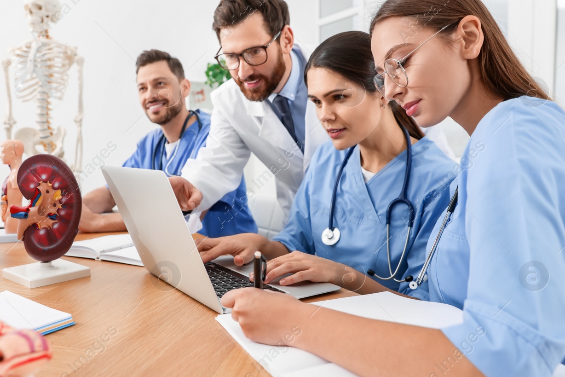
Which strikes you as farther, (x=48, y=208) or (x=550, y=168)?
(x=48, y=208)

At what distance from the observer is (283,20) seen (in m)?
1.93

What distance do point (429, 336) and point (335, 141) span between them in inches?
35.4

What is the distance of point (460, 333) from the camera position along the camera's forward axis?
552mm

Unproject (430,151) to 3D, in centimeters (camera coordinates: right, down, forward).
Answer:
(42, -11, 136)

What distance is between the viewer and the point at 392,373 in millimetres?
567

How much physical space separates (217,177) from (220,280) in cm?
99

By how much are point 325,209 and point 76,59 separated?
196 centimetres

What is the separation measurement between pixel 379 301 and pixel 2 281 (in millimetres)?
838

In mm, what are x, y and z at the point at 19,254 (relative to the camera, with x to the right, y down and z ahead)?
(-753, 189, 1300)

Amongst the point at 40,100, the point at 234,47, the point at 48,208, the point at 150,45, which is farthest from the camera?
the point at 150,45

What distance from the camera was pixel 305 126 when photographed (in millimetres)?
1914

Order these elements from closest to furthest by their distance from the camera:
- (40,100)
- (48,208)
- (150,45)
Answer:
(48,208)
(40,100)
(150,45)

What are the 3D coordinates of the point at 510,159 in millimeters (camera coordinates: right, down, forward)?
(280, -35, 592)

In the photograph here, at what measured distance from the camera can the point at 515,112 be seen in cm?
67

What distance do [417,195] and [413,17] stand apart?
0.58 m

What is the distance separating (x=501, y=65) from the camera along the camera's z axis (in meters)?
0.83

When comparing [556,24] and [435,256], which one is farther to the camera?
[556,24]

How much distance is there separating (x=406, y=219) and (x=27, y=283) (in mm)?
940

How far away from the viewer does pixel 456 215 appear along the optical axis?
32.9 inches

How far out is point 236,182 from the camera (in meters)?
2.04

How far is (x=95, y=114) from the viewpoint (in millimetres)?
4187

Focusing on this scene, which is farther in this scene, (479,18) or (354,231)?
(354,231)
